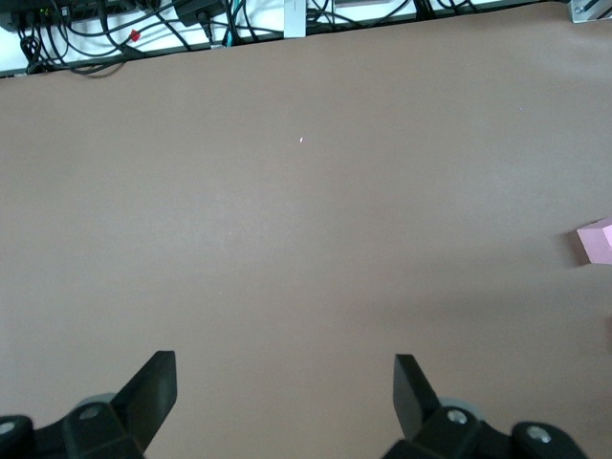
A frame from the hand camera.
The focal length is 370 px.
Operator: Check whether the distance from the camera to pixel column 527, row 290 is below 100 cm.
[1] Yes [2] No
Robot: 1
Operator: Report the point-to-point distance between pixel column 41, row 375 and pixel column 294, row 295.
[1] 22.5 cm [2] 49.2 cm
Robot: 2
Operator: Would you say pixel column 488, row 416 sits under 25 cm away from the camera?
[1] No [2] Yes
Robot: 1
Operator: Pixel column 13, row 313 is how far from the camera?
[1] 146.8 cm [2] 315.8 cm [3] 68.2 cm
Robot: 3
Operator: Range to pixel column 294, row 295?
[1] 139.9 cm [2] 299.7 cm [3] 30.5 cm [4] 65.3 cm
Robot: 4
